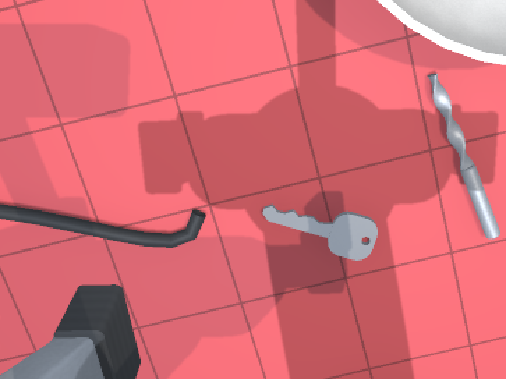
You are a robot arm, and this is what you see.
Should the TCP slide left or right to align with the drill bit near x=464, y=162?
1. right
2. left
1
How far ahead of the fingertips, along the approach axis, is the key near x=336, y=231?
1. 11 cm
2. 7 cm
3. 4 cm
1
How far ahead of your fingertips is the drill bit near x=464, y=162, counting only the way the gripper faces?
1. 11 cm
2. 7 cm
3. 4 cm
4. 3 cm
1
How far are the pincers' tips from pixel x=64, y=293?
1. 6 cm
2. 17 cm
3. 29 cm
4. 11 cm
2
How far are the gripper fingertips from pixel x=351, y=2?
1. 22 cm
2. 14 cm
2
